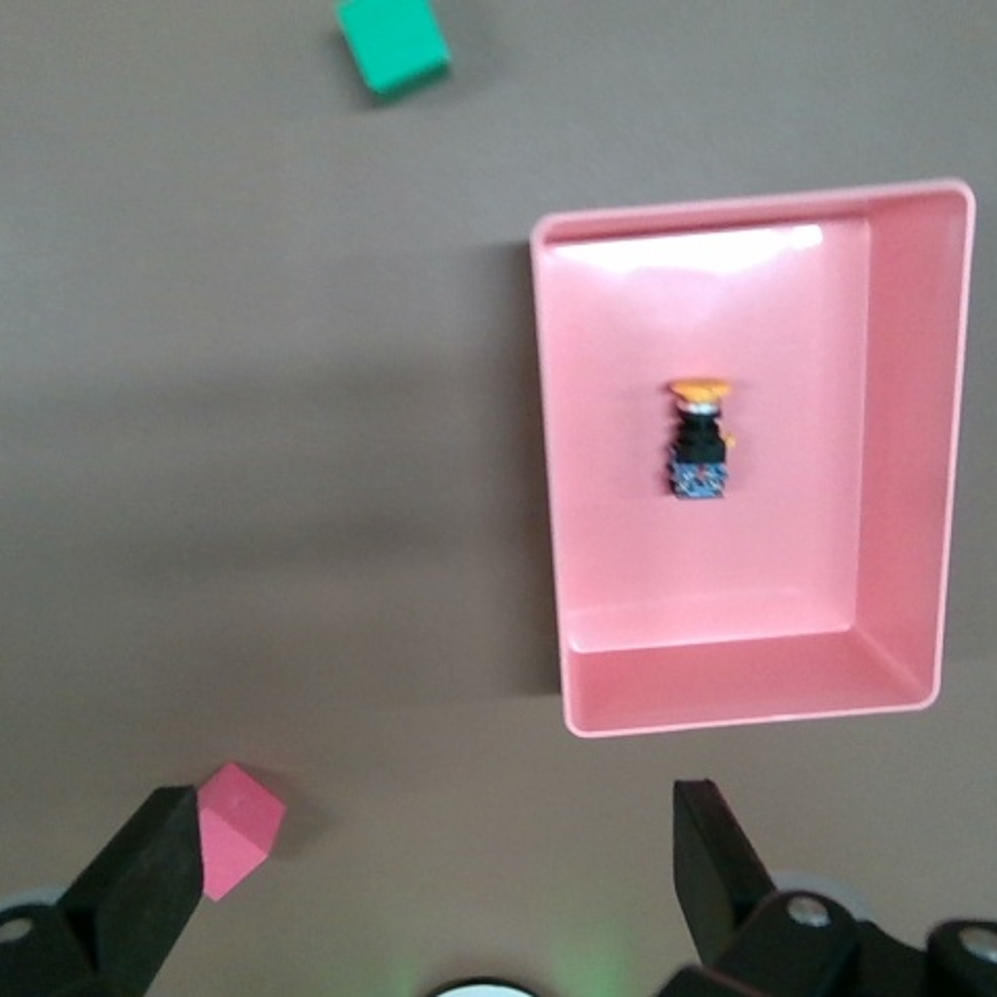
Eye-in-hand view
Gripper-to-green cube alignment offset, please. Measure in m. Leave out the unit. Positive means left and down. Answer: +0.041, -0.288
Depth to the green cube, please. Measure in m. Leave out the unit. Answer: 0.457
